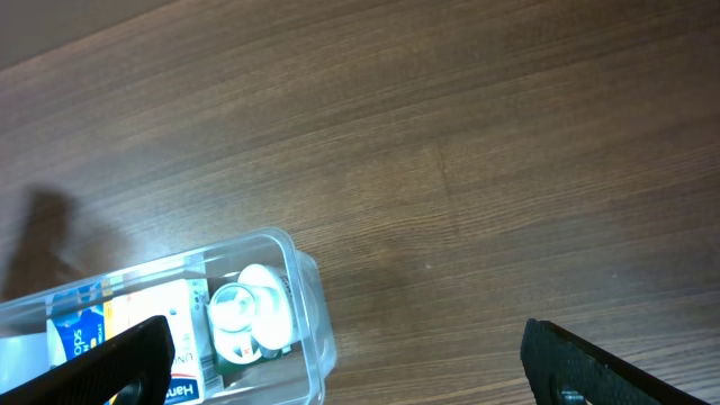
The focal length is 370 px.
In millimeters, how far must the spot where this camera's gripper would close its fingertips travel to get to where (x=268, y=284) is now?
169

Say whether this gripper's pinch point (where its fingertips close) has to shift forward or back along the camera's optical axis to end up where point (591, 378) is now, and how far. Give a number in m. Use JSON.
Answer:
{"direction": "back", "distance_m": 0.025}

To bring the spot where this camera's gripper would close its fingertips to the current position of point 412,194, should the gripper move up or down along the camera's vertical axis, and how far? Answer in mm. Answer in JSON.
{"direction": "up", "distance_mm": 42}

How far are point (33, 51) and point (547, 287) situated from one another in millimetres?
672

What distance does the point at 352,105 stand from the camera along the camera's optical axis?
1.246ft

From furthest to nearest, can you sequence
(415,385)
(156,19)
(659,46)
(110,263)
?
(156,19) > (110,263) > (659,46) > (415,385)

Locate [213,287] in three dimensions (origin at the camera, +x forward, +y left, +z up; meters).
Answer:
(0.361, 0.143, -0.086)

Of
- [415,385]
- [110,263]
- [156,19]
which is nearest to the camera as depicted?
[415,385]

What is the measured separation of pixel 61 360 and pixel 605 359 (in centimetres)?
44.6

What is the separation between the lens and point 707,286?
0.943ft

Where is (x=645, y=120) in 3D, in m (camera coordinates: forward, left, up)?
(0.323, -0.258, 0.072)

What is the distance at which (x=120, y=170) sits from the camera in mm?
417

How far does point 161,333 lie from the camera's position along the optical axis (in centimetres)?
8.9

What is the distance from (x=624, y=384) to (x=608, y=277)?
29.2 cm

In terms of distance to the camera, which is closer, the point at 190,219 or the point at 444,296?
the point at 444,296

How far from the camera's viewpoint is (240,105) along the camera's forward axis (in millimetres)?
406

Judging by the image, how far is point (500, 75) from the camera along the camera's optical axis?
35.7cm

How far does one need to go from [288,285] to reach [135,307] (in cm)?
16.5

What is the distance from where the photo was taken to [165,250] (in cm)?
38.4

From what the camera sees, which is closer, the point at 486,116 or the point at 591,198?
the point at 591,198

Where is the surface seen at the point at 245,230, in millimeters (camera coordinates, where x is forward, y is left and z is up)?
(372, 113, -29)

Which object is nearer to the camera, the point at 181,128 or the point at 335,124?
the point at 335,124

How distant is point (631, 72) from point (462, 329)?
0.925ft

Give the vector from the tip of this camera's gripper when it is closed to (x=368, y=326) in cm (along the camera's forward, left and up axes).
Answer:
(23.5, -1.1, -7.9)

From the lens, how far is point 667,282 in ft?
0.961

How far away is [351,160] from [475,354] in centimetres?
21.0

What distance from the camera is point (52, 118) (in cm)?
45.3
